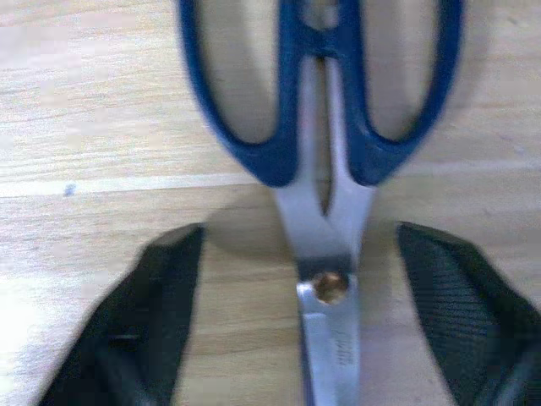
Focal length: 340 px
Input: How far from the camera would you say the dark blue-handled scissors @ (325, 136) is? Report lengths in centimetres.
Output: 9.3 centimeters.
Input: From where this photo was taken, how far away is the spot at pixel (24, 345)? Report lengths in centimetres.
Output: 10.5 centimeters.
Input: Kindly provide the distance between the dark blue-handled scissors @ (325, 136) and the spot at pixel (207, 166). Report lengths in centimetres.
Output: 3.6 centimeters.
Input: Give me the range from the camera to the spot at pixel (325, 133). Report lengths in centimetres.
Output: 9.3 centimeters.
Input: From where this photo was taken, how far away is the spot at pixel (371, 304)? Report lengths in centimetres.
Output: 10.2 centimeters.
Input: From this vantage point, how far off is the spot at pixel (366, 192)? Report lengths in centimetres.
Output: 9.2 centimeters.
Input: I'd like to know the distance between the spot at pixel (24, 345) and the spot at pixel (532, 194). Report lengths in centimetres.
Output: 16.9 centimeters.
